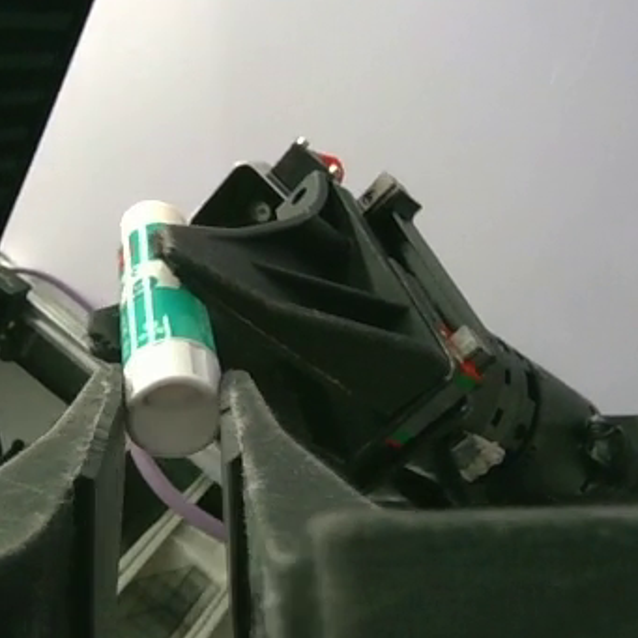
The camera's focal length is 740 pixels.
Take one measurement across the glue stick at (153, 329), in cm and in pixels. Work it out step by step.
True size ≈ 1.9 cm
Edges: (119, 332), (211, 324)
Size in pixels = √((211 - 119)² + (332 - 324)²) = 92 px
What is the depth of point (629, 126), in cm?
53.9
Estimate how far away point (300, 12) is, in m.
0.634
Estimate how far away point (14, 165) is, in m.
3.741
